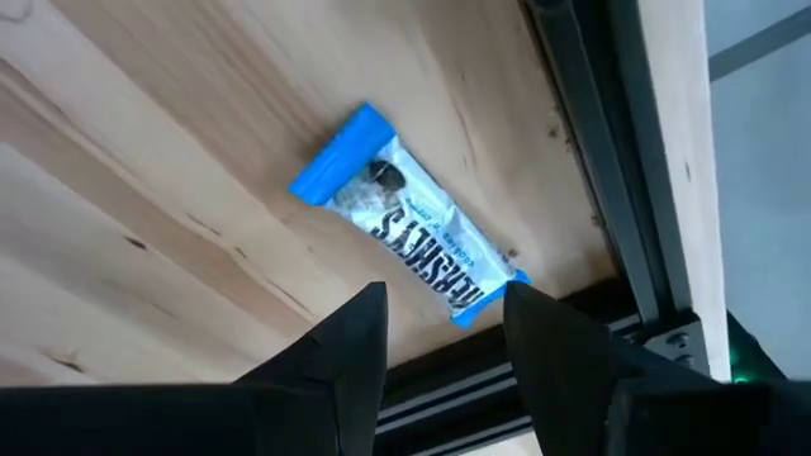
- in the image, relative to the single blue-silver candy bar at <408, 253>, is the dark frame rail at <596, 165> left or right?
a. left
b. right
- b
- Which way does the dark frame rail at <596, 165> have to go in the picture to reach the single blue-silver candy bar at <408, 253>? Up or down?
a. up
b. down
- b
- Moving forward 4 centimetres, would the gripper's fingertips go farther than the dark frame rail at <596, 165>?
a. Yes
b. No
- a
